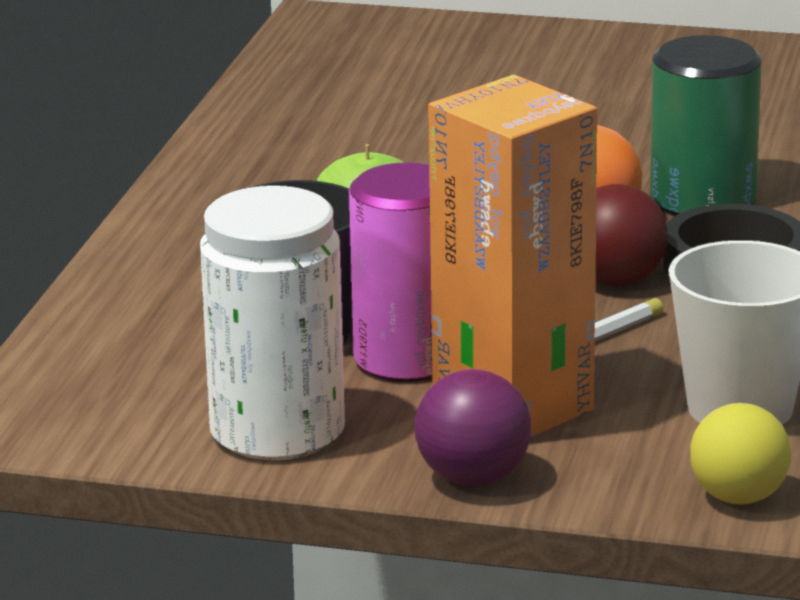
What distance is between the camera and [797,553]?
5.232 ft

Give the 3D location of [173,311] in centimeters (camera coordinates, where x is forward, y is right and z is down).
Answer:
(188.1, -14.7, 0.7)

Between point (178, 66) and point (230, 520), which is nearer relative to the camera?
point (230, 520)

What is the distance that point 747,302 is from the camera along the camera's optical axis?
175.6cm

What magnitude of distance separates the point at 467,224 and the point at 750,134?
367 millimetres

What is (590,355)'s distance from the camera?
1.730 metres

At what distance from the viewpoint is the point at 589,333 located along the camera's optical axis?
1723 mm

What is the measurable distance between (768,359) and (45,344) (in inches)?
18.28

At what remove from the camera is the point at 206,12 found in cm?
433.9

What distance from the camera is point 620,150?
1948mm

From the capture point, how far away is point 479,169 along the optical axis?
1.655 metres

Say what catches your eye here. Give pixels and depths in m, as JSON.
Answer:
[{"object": "ball", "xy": [740, 453], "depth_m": 1.610}]

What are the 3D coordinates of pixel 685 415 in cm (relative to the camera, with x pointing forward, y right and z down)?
(174.1, 17.1, 6.9)

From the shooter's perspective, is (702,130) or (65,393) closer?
(65,393)

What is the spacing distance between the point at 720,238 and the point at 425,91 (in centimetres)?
34.5

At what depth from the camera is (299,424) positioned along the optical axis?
168.6 centimetres

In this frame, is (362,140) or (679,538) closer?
(679,538)

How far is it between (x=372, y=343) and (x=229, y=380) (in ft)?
0.425
